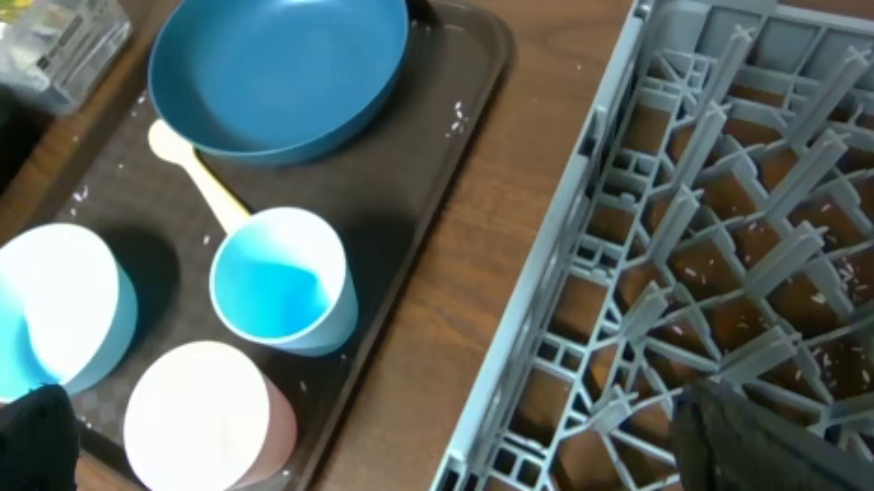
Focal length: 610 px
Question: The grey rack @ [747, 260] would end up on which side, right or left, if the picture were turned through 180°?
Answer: left

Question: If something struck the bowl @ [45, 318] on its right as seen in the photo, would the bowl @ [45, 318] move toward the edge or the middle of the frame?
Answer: the edge

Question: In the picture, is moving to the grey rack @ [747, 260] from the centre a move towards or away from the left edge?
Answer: away from

